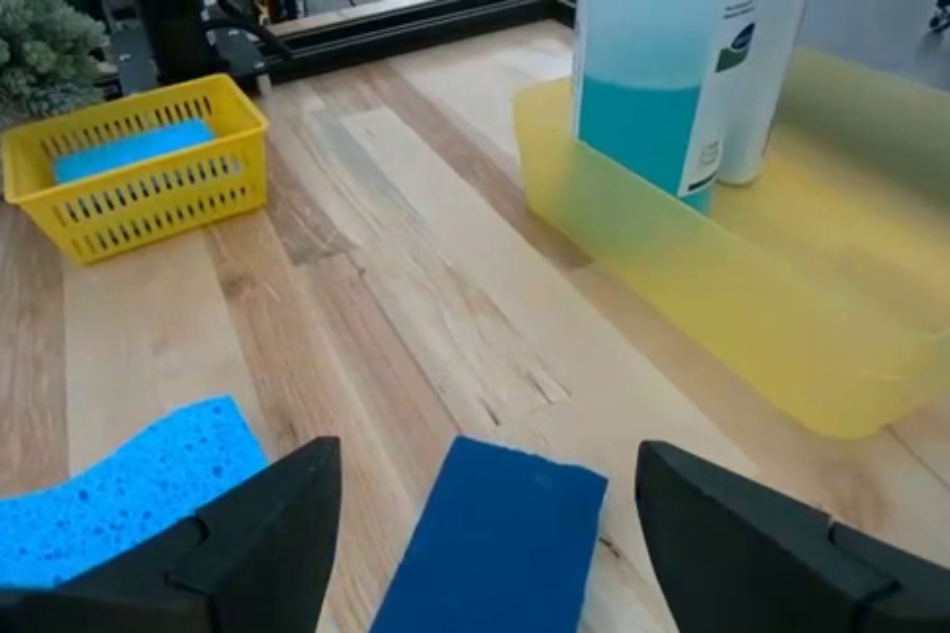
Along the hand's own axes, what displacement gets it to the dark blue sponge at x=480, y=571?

Right: 0.2in, down: 3.5in and forward: 3.3in.

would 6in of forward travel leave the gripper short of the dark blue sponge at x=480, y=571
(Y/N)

N.

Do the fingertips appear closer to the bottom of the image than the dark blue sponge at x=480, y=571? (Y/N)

N.

